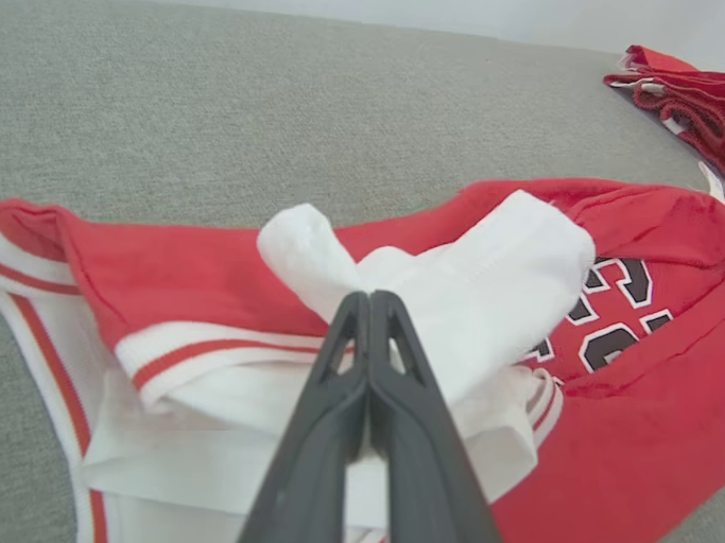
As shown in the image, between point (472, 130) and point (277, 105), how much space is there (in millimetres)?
122

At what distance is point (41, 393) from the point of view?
0.142 meters

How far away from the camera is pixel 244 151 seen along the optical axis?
0.231m

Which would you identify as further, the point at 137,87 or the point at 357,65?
the point at 357,65

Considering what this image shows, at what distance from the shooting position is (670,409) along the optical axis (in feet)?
0.711

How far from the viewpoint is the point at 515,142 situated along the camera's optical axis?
0.324 m

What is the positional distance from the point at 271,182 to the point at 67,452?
0.128 meters

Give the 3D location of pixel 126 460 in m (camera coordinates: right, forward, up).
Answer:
(-0.062, 0.135, -0.049)

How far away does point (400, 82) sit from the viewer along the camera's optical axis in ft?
1.081

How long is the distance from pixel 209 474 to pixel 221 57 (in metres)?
0.227

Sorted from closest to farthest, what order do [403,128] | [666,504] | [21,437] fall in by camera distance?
[21,437] < [666,504] < [403,128]

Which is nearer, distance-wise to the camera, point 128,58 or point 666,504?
point 666,504

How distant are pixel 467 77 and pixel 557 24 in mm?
480

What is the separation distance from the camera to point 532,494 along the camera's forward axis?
0.572ft

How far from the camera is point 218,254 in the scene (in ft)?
0.539

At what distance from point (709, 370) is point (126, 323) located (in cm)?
25.0

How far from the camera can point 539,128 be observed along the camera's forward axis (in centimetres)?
35.0

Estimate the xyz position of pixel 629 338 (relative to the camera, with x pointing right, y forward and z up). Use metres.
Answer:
(0.122, 0.238, -0.031)

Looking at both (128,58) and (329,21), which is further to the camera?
(329,21)

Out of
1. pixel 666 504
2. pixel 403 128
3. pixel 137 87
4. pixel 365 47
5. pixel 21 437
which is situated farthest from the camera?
pixel 365 47

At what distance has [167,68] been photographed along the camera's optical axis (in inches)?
10.11

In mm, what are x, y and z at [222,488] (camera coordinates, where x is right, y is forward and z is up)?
(-37, 139, -58)

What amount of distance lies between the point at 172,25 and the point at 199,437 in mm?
249
